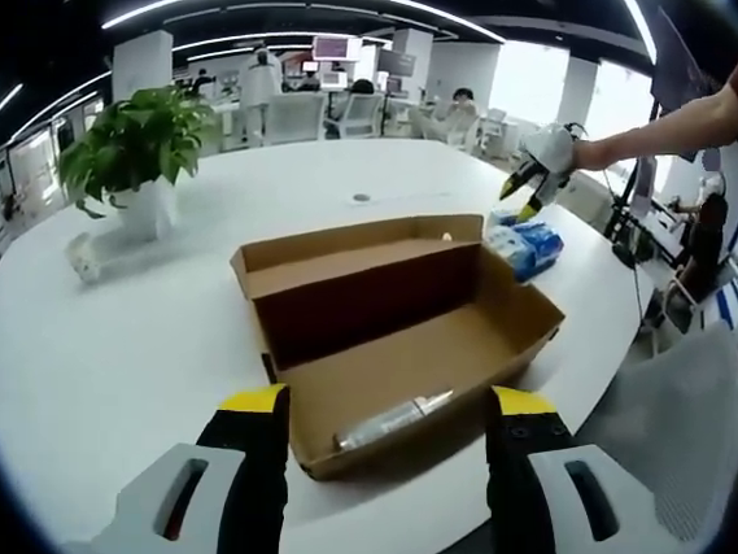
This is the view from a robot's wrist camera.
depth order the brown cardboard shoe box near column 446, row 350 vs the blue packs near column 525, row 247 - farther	the blue packs
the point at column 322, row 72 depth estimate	284.0cm
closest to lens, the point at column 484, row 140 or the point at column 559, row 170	the point at column 559, row 170
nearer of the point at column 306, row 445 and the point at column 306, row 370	the point at column 306, row 445
